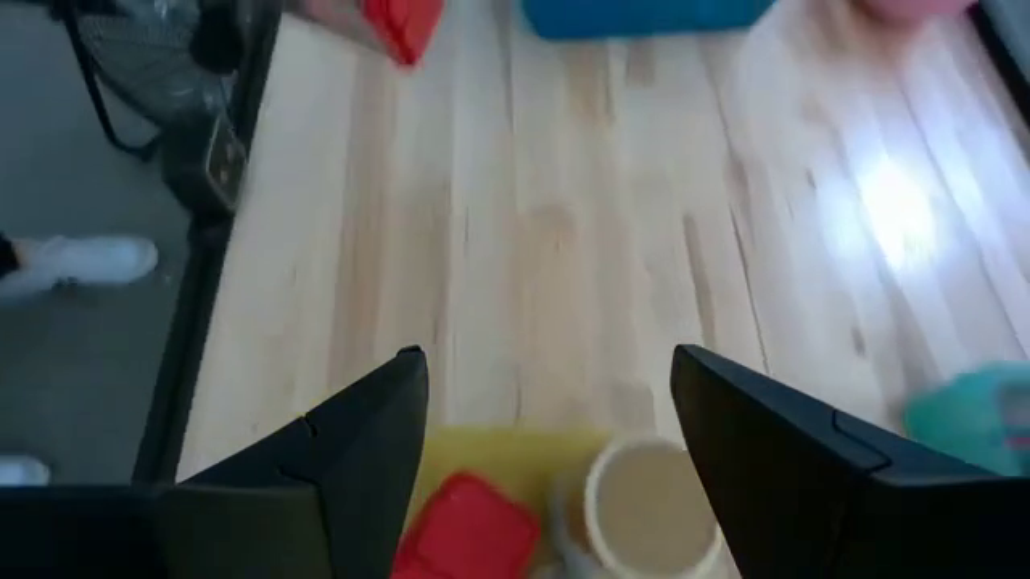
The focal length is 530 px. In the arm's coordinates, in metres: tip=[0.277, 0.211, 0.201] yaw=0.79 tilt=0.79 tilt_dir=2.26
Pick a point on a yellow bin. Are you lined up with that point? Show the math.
Yellow bin: at (515, 443)
Going straight down, the gripper lands at: (497, 464)
Offset right in the picture ~ 0.011 m
Offset up in the picture ~ 0.014 m
Picture right, in the arm's axes = (cos(yaw), sin(yaw)) = (cos(0.79), sin(0.79)) = (0.704, 0.710)
Picture up, in the arm's axes = (-sin(yaw), cos(yaw)) = (-0.710, 0.704)
Move = offset right * picture right + offset up * picture up = 0.011 * (0.704, 0.710) + 0.014 * (-0.710, 0.704) = (-0.002, 0.018) m
Goal = tip + move = (0.277, 0.211) + (-0.002, 0.018) = (0.275, 0.229) m
Distance to move = sqrt((-0.002)**2 + 0.018**2) = 0.018 m
Lined up (within 0.02 m)? 0.018 < 0.02, so yes
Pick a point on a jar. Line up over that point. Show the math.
Jar: at (647, 507)
Going straight down, the gripper lands at: (497, 464)
Offset right in the picture ~ 0.054 m
Offset up in the picture ~ -0.021 m
Picture right, in the arm's axes = (cos(yaw), sin(yaw)) = (cos(0.79), sin(0.79)) = (0.704, 0.710)
Picture up, in the arm's axes = (-sin(yaw), cos(yaw)) = (-0.710, 0.704)
Move = offset right * picture right + offset up * picture up = 0.054 * (0.704, 0.710) + (-0.021) * (-0.710, 0.704) = (0.053, 0.024) m
Goal = tip + move = (0.277, 0.211) + (0.053, 0.024) = (0.330, 0.235) m
Distance to move = sqrt(0.053**2 + 0.024**2) = 0.058 m
Already lined up (within 0.02 m)? 0.058 >= 0.02, so no
